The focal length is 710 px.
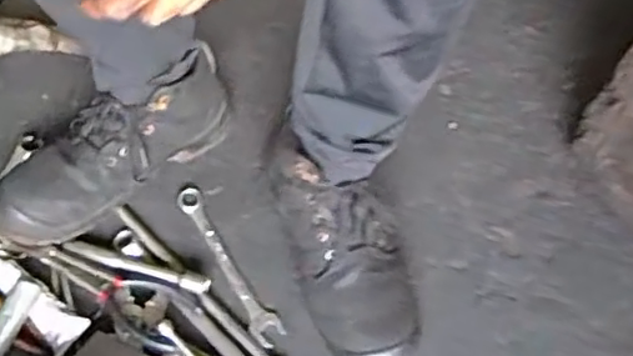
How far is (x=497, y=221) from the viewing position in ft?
2.798

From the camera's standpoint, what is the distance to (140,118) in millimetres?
725

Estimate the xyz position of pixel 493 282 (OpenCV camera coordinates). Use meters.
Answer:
(0.192, 0.113, 0.788)

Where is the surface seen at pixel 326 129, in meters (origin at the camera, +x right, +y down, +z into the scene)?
(0.008, -0.046, 0.659)

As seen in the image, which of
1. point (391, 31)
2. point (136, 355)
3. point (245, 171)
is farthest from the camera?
point (245, 171)

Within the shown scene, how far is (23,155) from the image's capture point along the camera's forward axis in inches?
31.85

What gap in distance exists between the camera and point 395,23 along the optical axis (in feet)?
1.707

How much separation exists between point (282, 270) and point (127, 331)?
0.177 metres

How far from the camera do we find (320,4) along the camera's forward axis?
1.834 ft

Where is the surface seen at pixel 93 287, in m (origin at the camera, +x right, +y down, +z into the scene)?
(-0.234, 0.114, 0.730)

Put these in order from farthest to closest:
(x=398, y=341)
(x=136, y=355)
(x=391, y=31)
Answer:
(x=136, y=355) → (x=398, y=341) → (x=391, y=31)

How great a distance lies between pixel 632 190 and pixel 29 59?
74.2 cm

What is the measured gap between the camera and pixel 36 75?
0.876 m

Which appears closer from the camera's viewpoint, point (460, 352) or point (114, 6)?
point (114, 6)

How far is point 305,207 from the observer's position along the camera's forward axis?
0.748m

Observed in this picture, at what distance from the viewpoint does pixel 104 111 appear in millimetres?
737

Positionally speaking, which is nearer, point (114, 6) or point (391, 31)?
point (114, 6)

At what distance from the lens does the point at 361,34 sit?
534 millimetres

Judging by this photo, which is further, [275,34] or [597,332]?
[275,34]

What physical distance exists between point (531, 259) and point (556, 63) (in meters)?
0.282

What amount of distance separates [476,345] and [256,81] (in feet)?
1.382

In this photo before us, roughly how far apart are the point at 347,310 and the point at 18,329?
325 millimetres

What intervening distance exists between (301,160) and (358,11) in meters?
0.192
